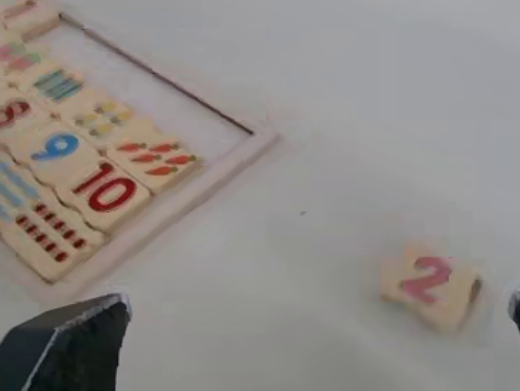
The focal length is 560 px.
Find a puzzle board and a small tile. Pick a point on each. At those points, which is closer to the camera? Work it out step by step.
Puzzle board: pixel (61, 151), depth ≈ 24.7 cm
Small tile: pixel (432, 286), depth ≈ 20.6 cm
Comparison: 20.6 < 24.7
Answer: small tile
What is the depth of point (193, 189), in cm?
23.6
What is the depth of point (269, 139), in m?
0.253
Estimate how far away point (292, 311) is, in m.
0.203
